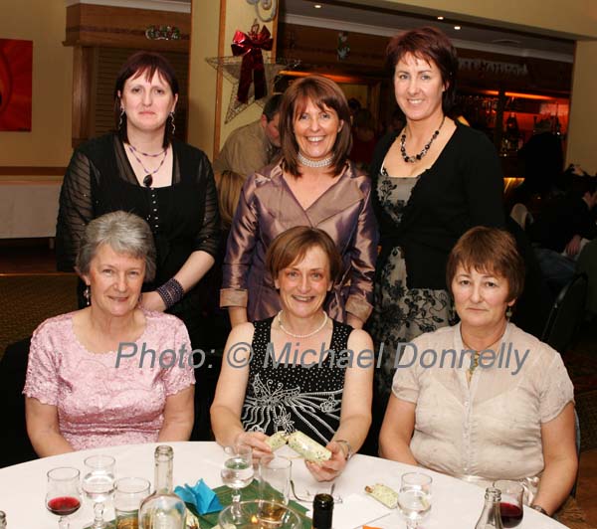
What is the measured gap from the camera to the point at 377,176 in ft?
9.66

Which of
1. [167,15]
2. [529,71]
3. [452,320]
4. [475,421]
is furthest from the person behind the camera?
[529,71]

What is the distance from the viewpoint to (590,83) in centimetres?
777

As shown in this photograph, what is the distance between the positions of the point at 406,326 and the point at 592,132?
561 cm

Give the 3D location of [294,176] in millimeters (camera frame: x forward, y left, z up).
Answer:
(2914, 16, 312)

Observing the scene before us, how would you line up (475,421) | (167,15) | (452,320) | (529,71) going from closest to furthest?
(475,421)
(452,320)
(167,15)
(529,71)

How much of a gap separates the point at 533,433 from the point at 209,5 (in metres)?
3.91

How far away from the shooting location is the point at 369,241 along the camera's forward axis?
2881 mm

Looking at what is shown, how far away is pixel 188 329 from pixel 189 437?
64 centimetres

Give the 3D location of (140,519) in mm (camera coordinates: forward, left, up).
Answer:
(1562, 299, -485)

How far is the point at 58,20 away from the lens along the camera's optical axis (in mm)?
9234

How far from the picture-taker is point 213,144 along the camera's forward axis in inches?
212

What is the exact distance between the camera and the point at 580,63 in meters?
7.81

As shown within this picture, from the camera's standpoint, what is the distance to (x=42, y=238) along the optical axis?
8883mm

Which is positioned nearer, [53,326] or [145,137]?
[53,326]

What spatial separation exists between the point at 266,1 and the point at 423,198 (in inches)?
116

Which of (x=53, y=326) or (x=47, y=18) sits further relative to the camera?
(x=47, y=18)

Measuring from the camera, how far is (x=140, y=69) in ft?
9.52

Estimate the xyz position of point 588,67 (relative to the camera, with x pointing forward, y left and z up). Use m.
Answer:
(7.75, -2.73, 1.86)

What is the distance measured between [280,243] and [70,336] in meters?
0.70

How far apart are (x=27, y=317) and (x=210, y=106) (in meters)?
2.22

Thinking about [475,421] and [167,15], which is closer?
[475,421]

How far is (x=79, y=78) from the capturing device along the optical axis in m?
9.15
